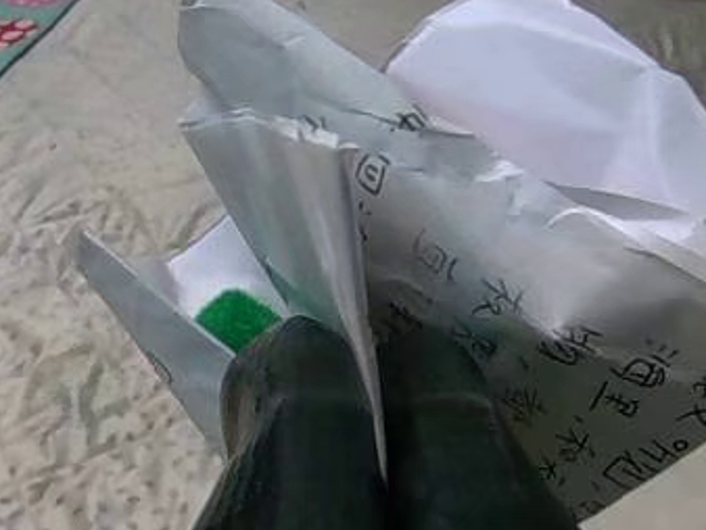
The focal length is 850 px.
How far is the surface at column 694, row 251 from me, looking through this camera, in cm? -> 8.3 centimetres from the camera.
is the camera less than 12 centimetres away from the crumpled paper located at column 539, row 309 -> yep
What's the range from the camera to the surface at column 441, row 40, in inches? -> 4.1 inches from the camera.
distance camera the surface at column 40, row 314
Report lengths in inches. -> About 25.1 inches.
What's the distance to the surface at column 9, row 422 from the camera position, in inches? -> Roughly 21.6 inches from the viewpoint.
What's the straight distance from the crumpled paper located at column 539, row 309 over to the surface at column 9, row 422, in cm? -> approx 53.3 centimetres
